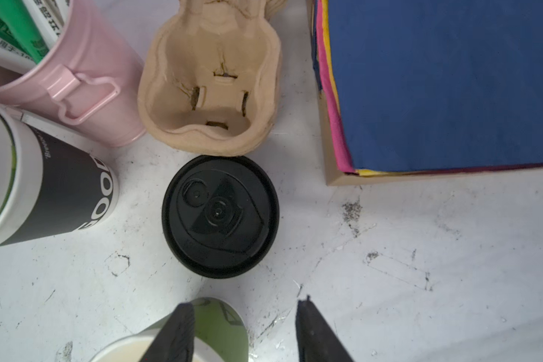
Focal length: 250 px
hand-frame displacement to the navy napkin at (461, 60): 15.0 centimetres right, then 7.6 centimetres up, then 12.6 centimetres forward.
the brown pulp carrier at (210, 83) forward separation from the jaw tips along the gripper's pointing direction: 18.2 centimetres.
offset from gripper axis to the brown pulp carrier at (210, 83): 3.2 centimetres left, then 5.4 centimetres up.
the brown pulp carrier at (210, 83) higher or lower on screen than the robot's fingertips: Higher.
